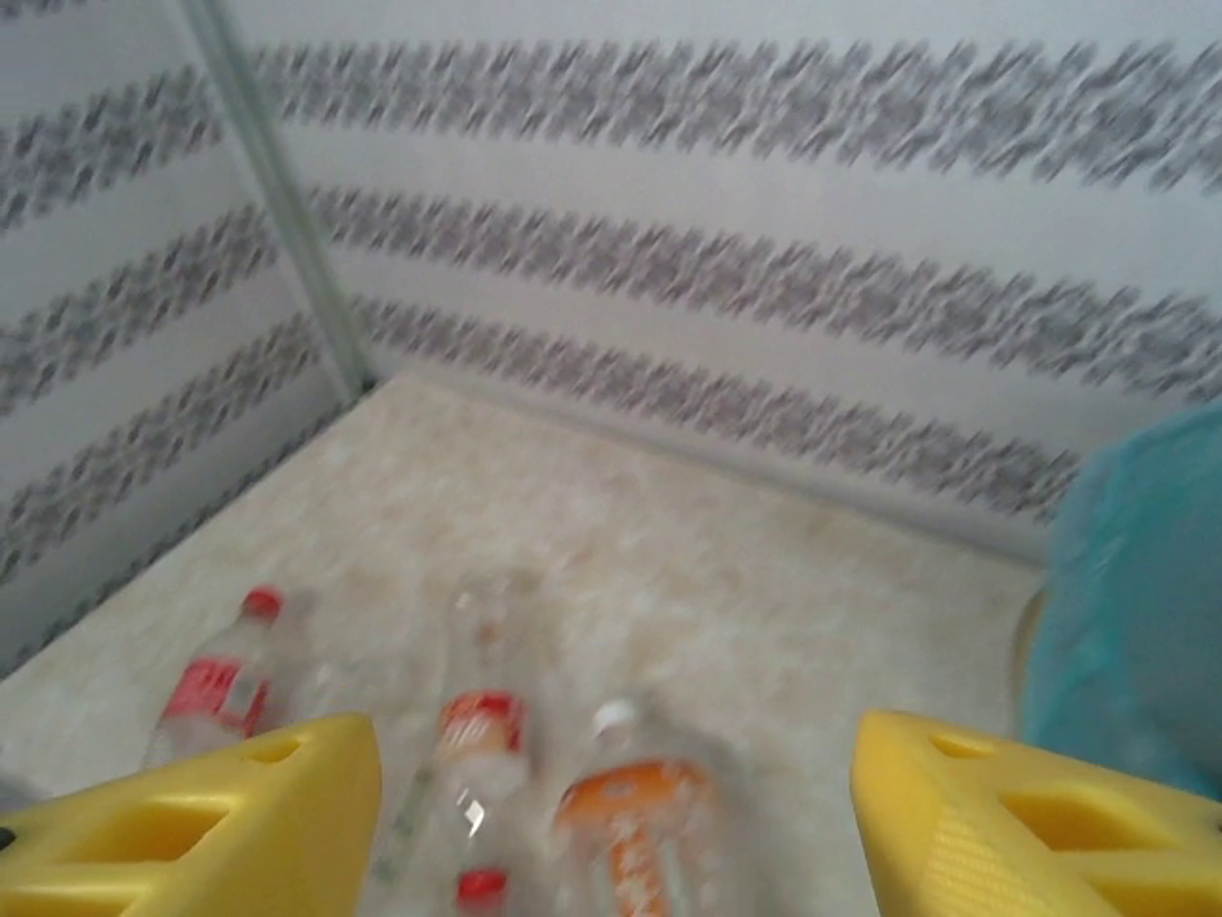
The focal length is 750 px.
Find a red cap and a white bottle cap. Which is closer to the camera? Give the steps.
Red cap: pixel (482, 887), depth ~ 42.5 cm
White bottle cap: pixel (621, 711), depth ~ 49.5 cm
Depths: 42.5 < 49.5
Answer: red cap
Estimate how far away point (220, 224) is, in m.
0.775
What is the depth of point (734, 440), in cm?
71.2
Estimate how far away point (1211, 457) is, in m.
0.311
